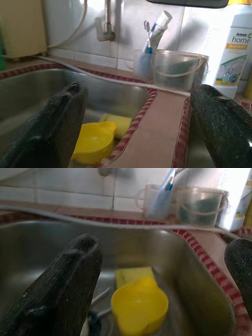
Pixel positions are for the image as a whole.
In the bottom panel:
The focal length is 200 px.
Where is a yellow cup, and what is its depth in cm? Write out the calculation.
Position in the image: (140, 310)
Endpoints: (114, 319), (167, 298)
Size in pixels = sqrt((167 - 114)^2 + (319 - 298)^2) = 57 px
Physical size: about 10.4 cm
Distance from the camera = focal length * physical size / size in pixels = 200 * 10.4 / 57 = 36.5 cm
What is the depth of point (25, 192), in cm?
48.0
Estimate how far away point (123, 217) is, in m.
0.50
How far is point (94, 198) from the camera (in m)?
0.51
